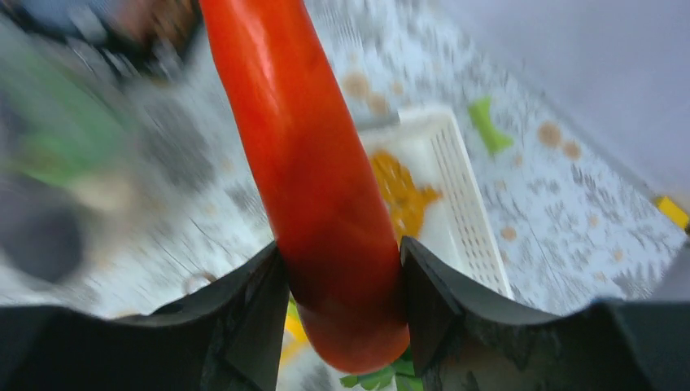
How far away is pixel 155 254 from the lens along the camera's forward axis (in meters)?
0.419

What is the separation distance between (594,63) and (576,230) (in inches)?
8.68

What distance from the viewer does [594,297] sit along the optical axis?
47.6 centimetres

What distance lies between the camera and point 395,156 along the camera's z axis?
47.5 cm

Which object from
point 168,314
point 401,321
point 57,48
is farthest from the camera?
point 57,48

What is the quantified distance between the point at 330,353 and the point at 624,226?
1.800 feet

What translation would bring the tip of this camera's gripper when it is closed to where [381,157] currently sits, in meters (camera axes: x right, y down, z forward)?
(0.043, -0.072, 0.300)

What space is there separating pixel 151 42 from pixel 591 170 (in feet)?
2.057

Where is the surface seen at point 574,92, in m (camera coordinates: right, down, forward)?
(0.320, -0.151, 0.492)

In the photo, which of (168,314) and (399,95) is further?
(399,95)

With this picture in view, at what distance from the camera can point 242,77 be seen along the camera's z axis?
0.329 feet

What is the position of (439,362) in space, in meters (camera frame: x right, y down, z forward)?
(0.021, 0.037, 0.081)

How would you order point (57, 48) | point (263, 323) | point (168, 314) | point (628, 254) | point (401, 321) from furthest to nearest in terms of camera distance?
point (628, 254) → point (57, 48) → point (401, 321) → point (263, 323) → point (168, 314)

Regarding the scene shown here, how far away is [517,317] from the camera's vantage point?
63mm

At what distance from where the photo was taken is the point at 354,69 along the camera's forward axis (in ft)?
1.616

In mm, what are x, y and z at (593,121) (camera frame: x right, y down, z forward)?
(357, -113, 508)

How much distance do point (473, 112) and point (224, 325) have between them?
499mm

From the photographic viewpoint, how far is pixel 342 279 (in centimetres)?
11.5

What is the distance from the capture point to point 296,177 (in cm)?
10.6

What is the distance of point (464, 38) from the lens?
524 mm

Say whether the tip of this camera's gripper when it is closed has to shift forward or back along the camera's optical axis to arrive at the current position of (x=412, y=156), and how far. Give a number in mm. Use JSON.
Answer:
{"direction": "forward", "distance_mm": 329}

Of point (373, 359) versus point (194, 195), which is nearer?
point (373, 359)

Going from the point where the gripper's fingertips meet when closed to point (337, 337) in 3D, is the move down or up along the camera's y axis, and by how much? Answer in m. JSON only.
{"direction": "down", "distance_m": 0.030}

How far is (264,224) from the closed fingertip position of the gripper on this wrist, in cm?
31.0

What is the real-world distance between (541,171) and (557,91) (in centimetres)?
12.2

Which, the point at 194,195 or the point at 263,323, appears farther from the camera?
the point at 194,195

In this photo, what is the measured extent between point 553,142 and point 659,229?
0.199m
